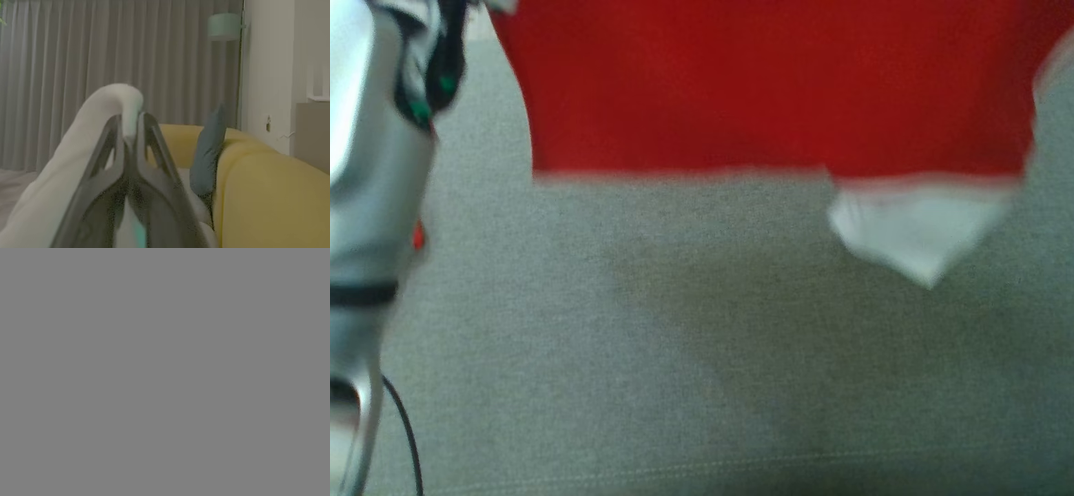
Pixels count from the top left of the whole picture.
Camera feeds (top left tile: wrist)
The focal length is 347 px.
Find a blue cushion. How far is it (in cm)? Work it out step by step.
Pixel: (206, 160)
Endpoints: (199, 197), (216, 108)
Size in pixels = sqrt((216 - 199)^2 + (197 - 108)^2) = 91 px
Physical size ≈ 47.5 cm
Depth = focal length * physical size / size in pixels = 347 * 47.5 / 91 = 181.1 cm
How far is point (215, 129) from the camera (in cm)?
182.0
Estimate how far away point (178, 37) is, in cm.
382.3
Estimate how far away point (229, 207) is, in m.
1.236
